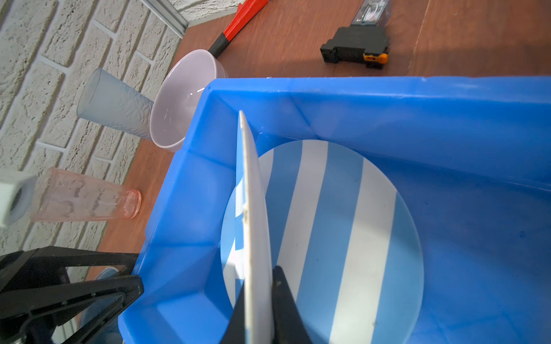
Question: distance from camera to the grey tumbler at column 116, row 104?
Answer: Approximately 12.6 in.

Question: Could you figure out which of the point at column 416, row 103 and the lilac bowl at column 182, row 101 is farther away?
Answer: The lilac bowl at column 182, row 101.

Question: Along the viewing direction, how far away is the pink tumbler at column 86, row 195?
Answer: Approximately 13.3 in.

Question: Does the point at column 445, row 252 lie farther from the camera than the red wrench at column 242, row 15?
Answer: No.

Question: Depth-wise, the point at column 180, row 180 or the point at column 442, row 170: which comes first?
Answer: The point at column 442, row 170.

